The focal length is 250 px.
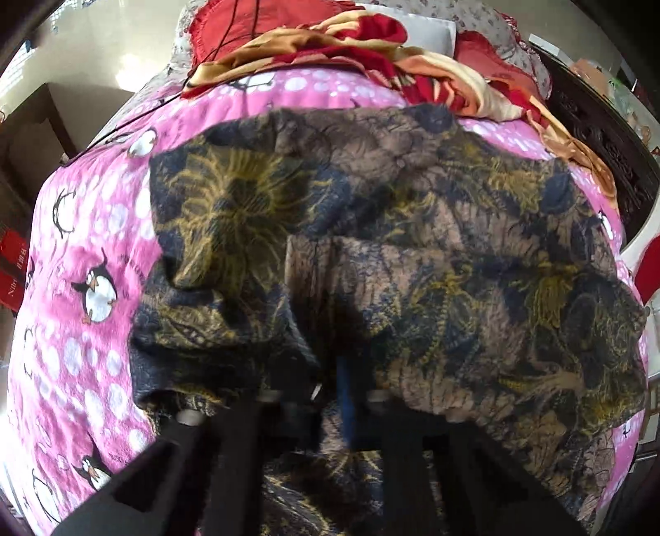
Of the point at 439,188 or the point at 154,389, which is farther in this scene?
the point at 439,188

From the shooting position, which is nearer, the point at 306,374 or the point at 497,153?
the point at 306,374

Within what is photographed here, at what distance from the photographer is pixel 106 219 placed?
0.14 m

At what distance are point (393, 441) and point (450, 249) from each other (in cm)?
10.2

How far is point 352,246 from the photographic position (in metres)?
0.12

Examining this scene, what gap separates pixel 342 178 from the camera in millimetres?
121

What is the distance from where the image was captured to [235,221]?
10.8 centimetres

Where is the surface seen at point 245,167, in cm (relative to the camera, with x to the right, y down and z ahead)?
(-3.5, -5.4, 10.8)

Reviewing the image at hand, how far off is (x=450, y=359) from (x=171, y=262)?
146 millimetres

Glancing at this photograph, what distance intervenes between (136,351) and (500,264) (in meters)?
0.20

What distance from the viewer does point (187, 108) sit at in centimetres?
16.2

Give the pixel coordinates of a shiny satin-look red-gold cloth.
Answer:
(338, 45)

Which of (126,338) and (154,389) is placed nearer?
(154,389)

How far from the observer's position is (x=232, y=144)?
0.359ft

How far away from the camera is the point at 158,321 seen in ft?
0.34

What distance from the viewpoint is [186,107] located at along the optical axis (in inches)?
6.43

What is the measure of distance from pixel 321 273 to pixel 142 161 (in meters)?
0.17

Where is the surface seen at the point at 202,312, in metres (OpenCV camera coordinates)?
(-0.054, 0.014, 0.108)
